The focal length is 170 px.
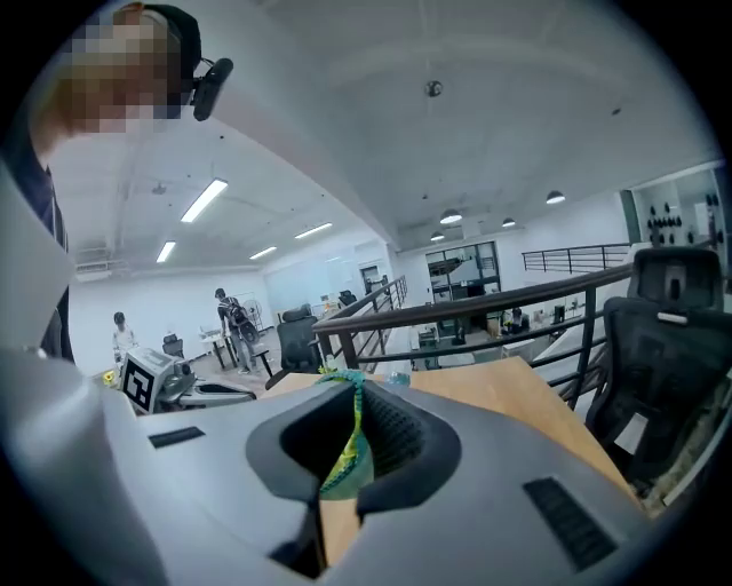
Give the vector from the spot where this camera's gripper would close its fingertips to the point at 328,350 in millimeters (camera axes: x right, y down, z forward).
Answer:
(-190, 269, 893)

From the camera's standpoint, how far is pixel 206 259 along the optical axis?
4.537 m

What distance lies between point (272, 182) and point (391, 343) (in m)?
3.958

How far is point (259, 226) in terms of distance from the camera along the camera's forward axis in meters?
4.701

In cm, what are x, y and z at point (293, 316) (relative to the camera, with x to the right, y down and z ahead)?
(-87.2, 24.8, 211.0)

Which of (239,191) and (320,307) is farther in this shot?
(320,307)

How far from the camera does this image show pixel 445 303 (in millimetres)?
772

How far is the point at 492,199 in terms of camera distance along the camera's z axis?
4966 millimetres

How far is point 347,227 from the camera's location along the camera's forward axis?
5.561 meters

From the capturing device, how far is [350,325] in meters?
0.894

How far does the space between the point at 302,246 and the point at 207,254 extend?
10.990 feet

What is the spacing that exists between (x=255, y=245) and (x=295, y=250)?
1766 millimetres

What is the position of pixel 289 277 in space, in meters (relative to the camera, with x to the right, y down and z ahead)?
(-2.673, -0.728, 6.128)

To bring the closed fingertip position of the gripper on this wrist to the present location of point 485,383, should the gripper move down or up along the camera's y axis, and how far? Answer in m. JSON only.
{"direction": "down", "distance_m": 0.271}

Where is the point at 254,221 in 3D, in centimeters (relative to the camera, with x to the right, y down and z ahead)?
(-314.2, -221.9, 434.8)

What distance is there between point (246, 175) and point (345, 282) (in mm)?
3955

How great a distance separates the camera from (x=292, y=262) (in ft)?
19.993

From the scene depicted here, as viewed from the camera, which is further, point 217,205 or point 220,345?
point 220,345

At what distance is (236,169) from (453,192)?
5.686 m

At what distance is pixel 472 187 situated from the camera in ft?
13.703

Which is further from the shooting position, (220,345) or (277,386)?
(220,345)

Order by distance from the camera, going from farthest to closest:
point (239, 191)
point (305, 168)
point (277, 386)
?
point (239, 191), point (305, 168), point (277, 386)

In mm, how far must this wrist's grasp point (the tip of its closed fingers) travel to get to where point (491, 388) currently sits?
664

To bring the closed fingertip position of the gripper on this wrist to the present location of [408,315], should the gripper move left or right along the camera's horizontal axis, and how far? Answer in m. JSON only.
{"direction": "right", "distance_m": 0.234}

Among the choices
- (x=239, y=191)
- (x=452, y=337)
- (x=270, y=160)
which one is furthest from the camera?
(x=452, y=337)

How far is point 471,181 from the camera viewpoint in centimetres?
386.2

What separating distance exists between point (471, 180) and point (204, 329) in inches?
364.71
